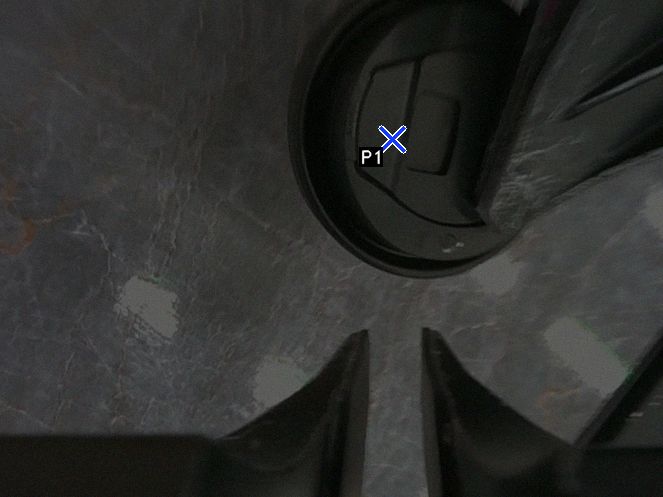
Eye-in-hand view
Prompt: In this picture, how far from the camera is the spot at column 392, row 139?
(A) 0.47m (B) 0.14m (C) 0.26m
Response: (B) 0.14m

